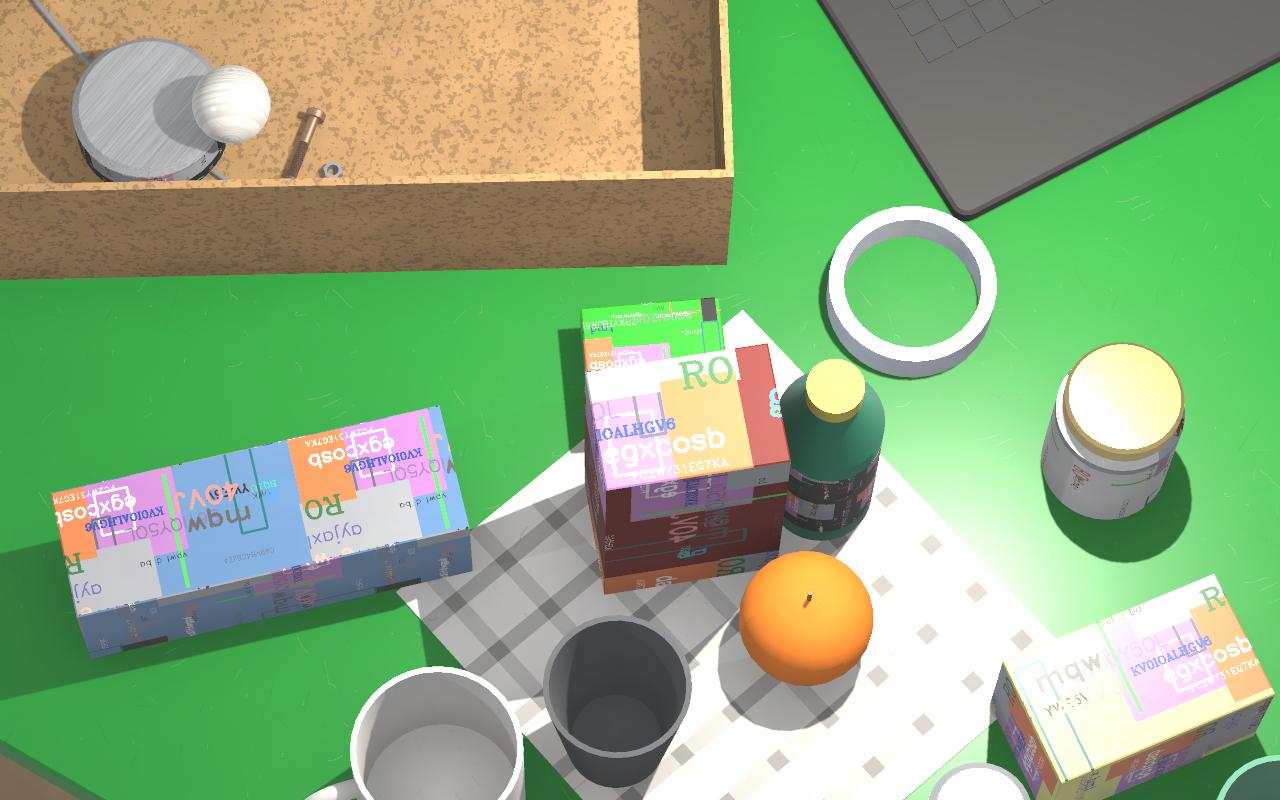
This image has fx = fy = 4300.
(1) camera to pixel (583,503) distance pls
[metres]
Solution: 2.34
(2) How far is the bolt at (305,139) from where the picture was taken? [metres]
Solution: 2.40
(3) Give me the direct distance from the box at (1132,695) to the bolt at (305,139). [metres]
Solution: 0.56
